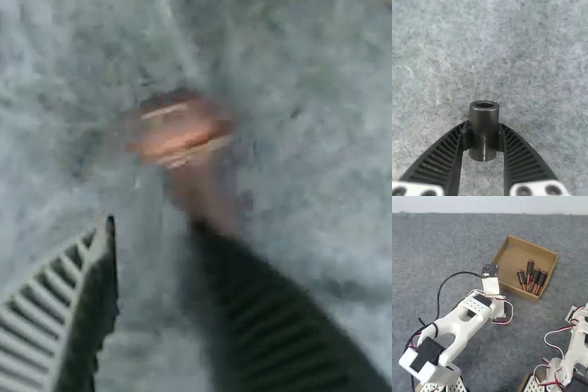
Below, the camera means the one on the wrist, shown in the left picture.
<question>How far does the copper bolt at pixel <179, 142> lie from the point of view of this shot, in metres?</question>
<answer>0.124</answer>
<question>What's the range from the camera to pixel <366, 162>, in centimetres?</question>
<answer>14.6</answer>
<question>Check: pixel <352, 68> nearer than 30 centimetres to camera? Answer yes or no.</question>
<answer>yes</answer>
